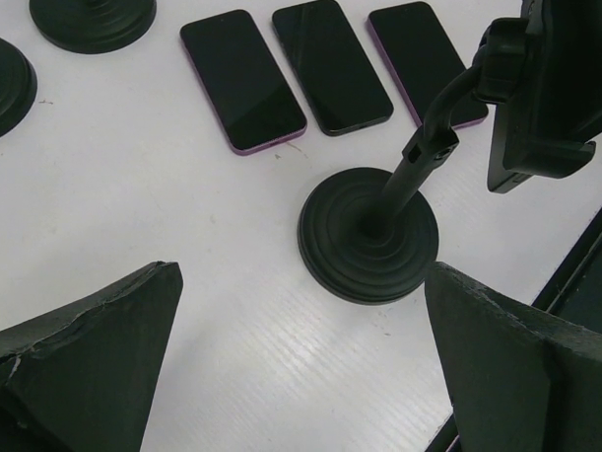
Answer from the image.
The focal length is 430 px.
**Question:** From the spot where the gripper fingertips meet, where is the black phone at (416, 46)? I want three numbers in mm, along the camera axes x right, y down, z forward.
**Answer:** (111, -187, 267)

